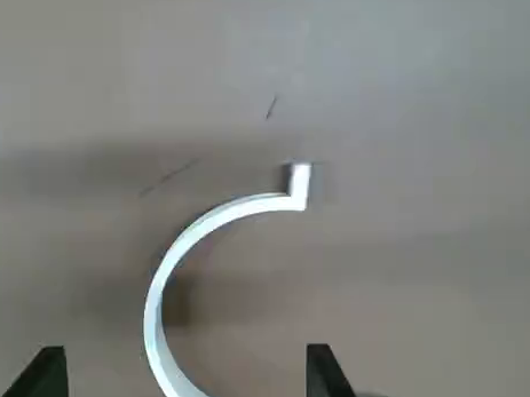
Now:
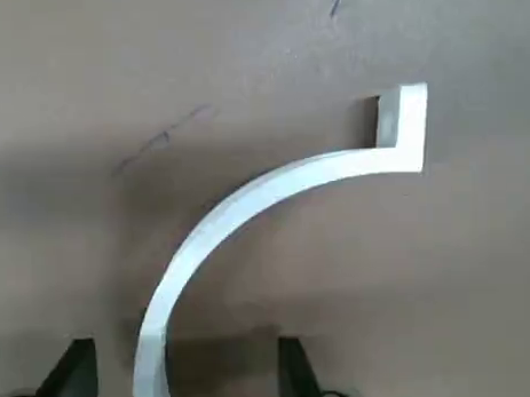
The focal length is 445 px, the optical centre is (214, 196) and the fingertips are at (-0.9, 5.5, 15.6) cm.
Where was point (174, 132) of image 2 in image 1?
[174, 175]
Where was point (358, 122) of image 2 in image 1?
[278, 178]
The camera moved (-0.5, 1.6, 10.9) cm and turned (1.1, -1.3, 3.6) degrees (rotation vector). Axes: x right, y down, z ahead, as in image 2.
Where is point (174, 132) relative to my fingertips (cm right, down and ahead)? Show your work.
Same point in image 1: (174, 175)
Lens distortion: small
Without the rotation = (174, 175) rotated by (-1.1, 1.3, -3.6) degrees = (183, 186)
Disparity in y = 186 - 132 = 54 px
Pixels from centre = 186 - 196 = -10 px
Depth = (focal length · move down - pixels from centre · move ahead) / disparity = (445 · 1.6 - (-10) · 10.9) / 54 = (712 - (-109)) / 54 = 821 / 54 = 15.2 cm
Right of the camera = (x - centre x) · depth / focal length = (174 - 214) · 15.2 / 445 = -1.4 cm
Down from the camera = (y - centre y) · depth / focal length = (132 - 196) · 15.2 / 445 = -2.2 cm
From the fingertips = (right, down, depth) - fingertips = (-1.4, -2.2, 15.2) - (-0.9, 5.5, 15.6) = (-0.5, -7.7, -0.4) cm
Is that point where the fingertips would close? no
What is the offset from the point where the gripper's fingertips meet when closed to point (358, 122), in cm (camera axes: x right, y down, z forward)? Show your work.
Same point in image 1: (278, 178)
Lens distortion: small
Without the rotation = (278, 178) rotated by (-1.1, 1.3, -3.6) degrees = (287, 182)
Disparity in x = 287 - 358 = -71 px
Pixels from centre = 287 - 214 = 73 px
Depth = (focal length · move right - pixels from centre · move ahead) / disparity = (445 · (-0.5) - 73 · 10.9) / (-71) = (-222.5 - 795.7) / (-71) = -1018.2 / (-71) = 14.3 cm
Right of the camera = (x - centre x) · depth / focal length = (358 - 214) · 14.3 / 445 = 4.6 cm
Down from the camera = (y - centre y) · depth / focal length = (122 - 196) · 14.3 / 445 = -2.4 cm
From the fingertips = (right, down, depth) - fingertips = (4.6, -2.4, 14.3) - (-0.9, 5.5, 15.6) = (5.5, -7.9, -1.3) cm
Is that point where the fingertips would close? no
